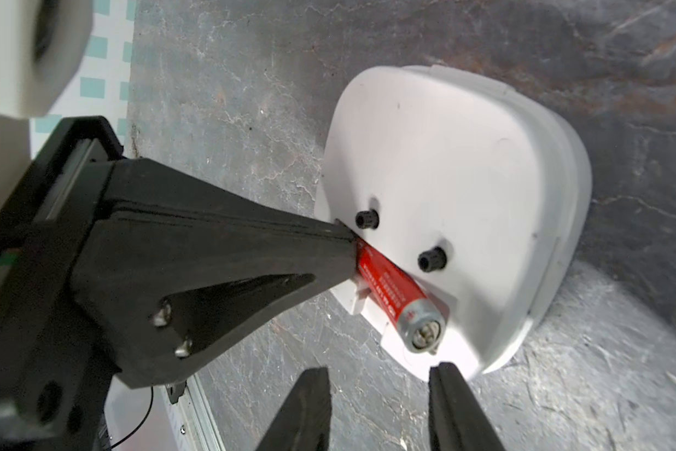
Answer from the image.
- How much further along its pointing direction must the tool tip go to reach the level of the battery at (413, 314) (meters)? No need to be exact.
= 0.02
